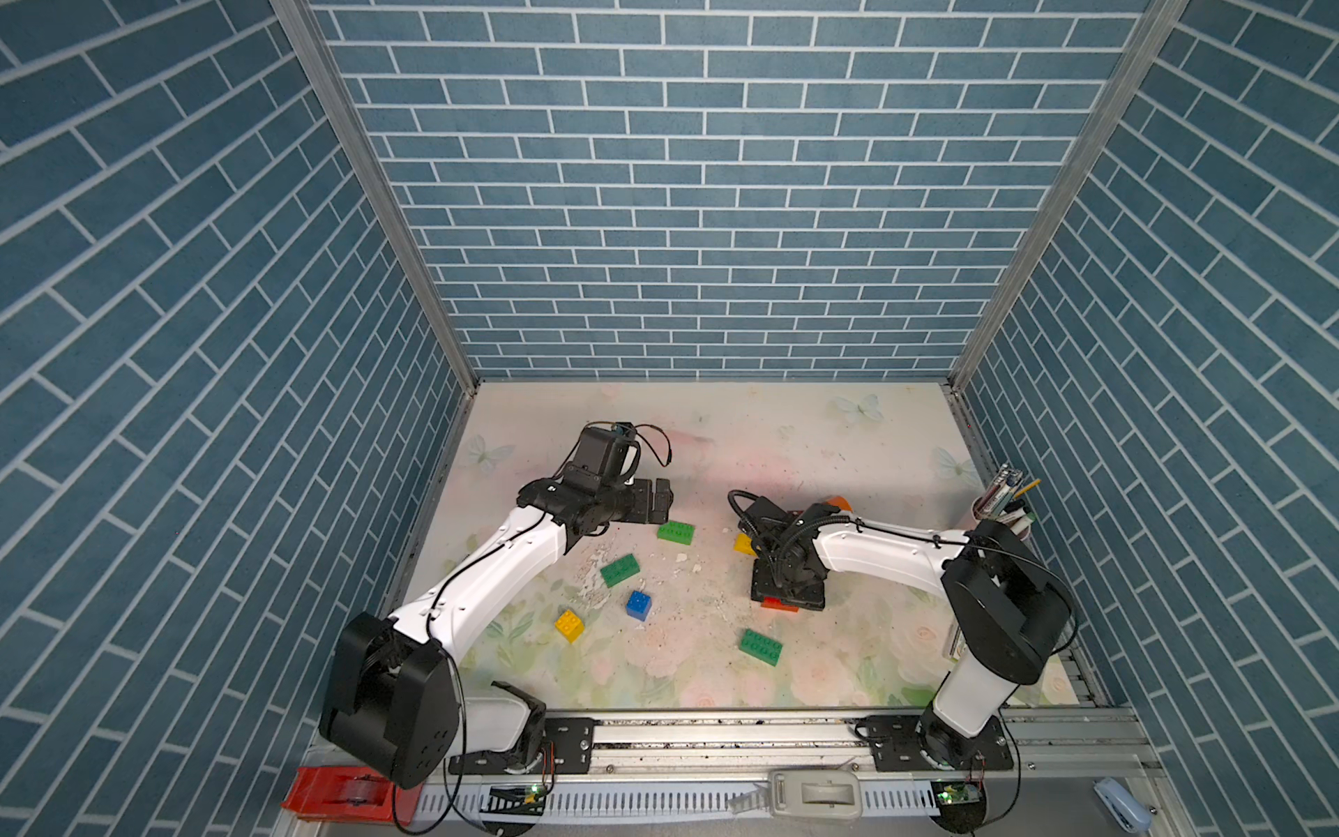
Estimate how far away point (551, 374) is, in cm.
126.9
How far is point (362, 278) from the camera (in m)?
0.879
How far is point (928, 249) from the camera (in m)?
1.012
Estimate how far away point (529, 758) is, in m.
0.670
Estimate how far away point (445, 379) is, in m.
1.181
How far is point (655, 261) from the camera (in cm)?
102.5
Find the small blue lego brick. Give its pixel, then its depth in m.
(639, 605), 0.856 m
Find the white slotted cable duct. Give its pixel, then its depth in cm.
(649, 798), 71.6 cm
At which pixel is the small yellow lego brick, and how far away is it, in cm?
(572, 627), 83.3 cm
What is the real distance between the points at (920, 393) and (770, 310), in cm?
42.5
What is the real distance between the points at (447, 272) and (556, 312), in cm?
22.5
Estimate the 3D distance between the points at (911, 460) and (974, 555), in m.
0.610
